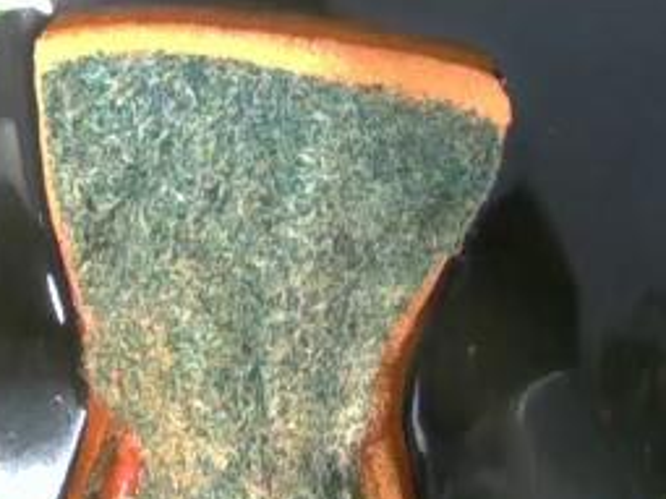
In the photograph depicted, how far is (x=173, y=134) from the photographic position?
0.092 metres

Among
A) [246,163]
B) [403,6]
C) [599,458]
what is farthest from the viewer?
[599,458]

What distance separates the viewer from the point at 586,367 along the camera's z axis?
0.131 m

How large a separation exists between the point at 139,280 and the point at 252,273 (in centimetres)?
1.3

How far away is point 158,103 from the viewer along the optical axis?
9.1cm

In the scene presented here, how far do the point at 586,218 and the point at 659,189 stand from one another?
0.036 feet

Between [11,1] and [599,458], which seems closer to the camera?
[11,1]

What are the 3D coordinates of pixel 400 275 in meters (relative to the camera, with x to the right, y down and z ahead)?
(0.007, 0.003, 0.099)

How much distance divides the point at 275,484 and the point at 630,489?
0.064m

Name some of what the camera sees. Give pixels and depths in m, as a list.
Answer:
- green-topped orange sponge (270, 301): 0.097 m

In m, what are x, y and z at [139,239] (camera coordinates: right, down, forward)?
(-0.022, -0.001, 0.095)

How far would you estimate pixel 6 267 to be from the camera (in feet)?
0.387

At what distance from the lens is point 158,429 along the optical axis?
10.0 centimetres

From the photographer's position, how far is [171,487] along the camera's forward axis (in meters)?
0.101

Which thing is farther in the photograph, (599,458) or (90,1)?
(599,458)

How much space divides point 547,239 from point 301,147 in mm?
47

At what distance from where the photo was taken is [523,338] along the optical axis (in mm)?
128

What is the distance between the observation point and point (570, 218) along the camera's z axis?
124mm
